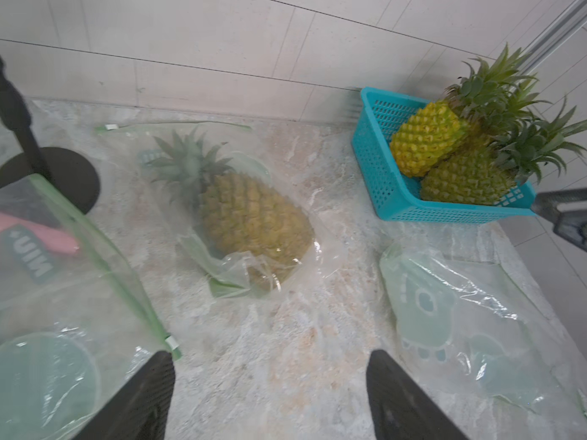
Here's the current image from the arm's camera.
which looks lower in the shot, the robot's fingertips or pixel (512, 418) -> In the shot, pixel (512, 418) appears lower than the robot's fingertips.
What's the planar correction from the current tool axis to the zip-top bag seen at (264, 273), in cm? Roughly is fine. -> Left 1 centimeter, down 11 centimeters.
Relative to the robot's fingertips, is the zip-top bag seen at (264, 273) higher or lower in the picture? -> In the picture, the zip-top bag seen at (264, 273) appears higher than the robot's fingertips.
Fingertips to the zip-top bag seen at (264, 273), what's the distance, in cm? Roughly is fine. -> 20 centimeters.
